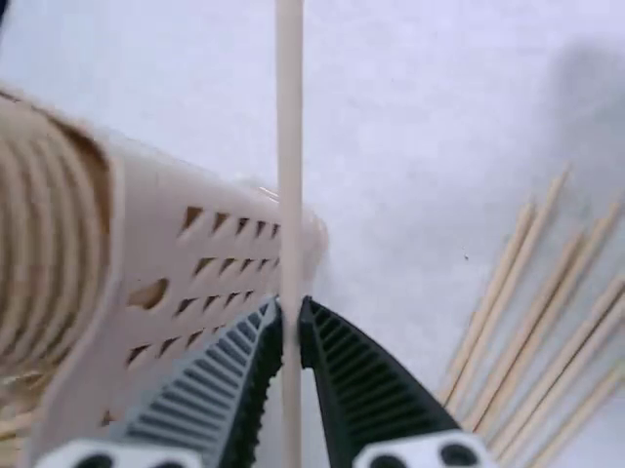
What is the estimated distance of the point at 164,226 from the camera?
0.123 m

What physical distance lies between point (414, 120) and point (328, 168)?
5.3 cm

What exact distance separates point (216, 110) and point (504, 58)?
0.550 feet

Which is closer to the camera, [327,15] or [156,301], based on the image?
[156,301]

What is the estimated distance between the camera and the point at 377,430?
8.4 cm

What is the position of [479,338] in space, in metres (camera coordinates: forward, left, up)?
(0.221, -0.083, -0.051)

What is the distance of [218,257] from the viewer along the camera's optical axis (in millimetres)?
156

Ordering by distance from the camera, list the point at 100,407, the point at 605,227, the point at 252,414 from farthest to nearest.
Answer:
the point at 605,227
the point at 100,407
the point at 252,414

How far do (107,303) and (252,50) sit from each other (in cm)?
20.6

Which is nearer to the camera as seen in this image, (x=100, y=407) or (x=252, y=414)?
(x=252, y=414)

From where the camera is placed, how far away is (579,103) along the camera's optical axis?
20.8 centimetres

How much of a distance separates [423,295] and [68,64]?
0.308 m

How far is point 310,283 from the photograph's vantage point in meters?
0.254

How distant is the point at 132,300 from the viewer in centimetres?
12.4

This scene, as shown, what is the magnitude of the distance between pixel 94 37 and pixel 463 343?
0.326 m

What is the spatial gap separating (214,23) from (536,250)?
233mm

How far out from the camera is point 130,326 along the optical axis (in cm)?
12.6

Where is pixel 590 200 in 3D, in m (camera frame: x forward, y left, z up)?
(0.205, -0.128, 0.017)

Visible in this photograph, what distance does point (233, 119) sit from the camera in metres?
0.275

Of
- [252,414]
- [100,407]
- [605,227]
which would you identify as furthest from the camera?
[605,227]

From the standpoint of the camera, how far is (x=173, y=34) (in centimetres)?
29.6

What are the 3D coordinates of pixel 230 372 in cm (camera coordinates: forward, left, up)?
(9.8, 1.8, -3.0)
